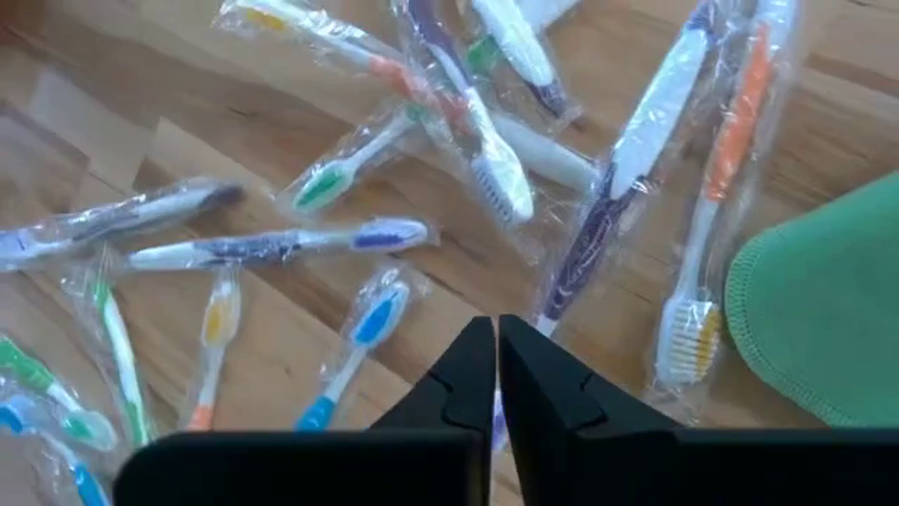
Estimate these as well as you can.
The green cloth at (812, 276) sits 10.2 centimeters from the gripper's fingertips.
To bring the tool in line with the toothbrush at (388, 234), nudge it left.
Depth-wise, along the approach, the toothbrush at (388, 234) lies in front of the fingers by 7.8 centimeters.
